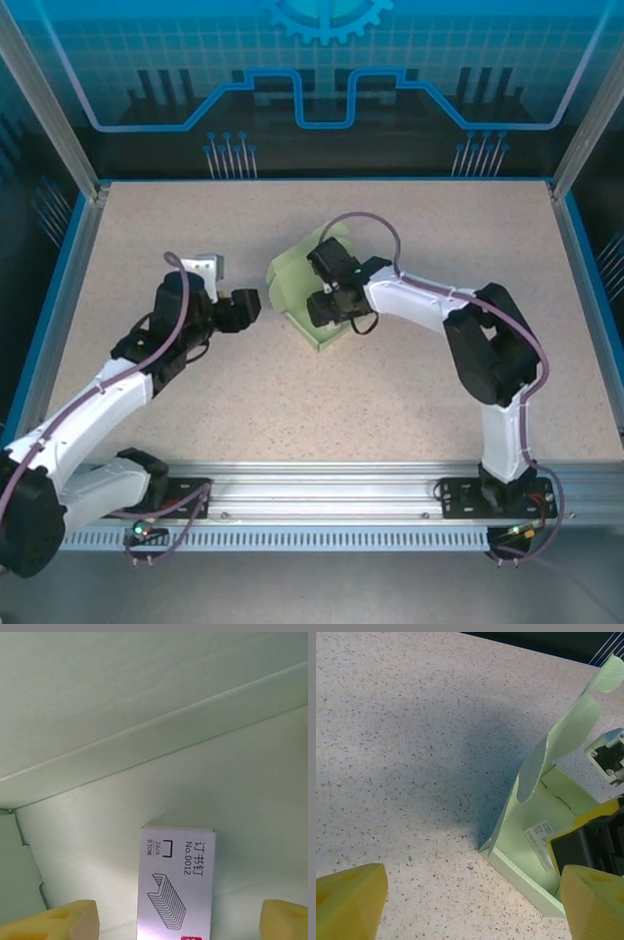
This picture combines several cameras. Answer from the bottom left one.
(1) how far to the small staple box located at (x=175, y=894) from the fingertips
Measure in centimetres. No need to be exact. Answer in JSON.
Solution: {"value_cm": 2}
